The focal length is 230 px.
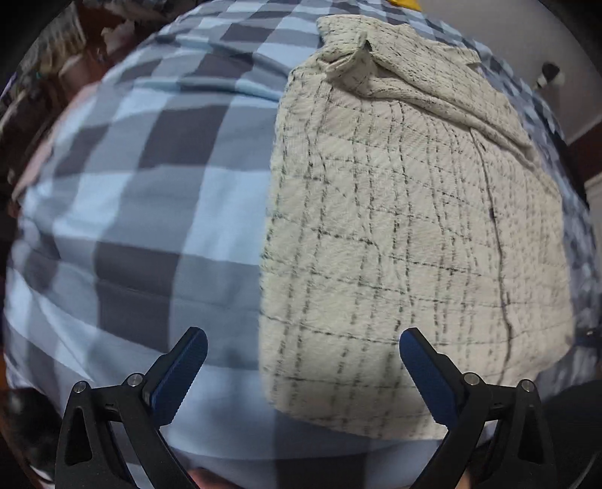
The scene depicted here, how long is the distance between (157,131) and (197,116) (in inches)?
1.74

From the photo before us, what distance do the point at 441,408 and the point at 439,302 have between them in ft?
0.419

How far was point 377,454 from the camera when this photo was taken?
140 millimetres

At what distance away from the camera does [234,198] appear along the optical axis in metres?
0.169

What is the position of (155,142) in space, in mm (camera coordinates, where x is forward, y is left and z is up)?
(166, 143, 113)

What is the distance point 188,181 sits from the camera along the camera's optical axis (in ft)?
0.542

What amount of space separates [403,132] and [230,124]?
0.545 feet

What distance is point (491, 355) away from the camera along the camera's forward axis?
0.163 meters

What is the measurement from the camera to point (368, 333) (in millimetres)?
151

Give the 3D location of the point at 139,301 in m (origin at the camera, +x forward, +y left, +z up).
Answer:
(0.138, 0.123, -0.030)

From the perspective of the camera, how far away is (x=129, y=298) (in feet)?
0.448

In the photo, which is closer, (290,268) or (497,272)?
(290,268)

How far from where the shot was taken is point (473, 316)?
0.170 meters

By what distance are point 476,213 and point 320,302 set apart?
0.191 m

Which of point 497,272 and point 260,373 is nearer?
point 260,373

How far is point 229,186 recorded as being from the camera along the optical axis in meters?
0.170

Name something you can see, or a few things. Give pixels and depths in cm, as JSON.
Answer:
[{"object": "cream garment", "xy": [395, 233], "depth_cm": 17.1}, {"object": "bed", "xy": [124, 196], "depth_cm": 15.2}]
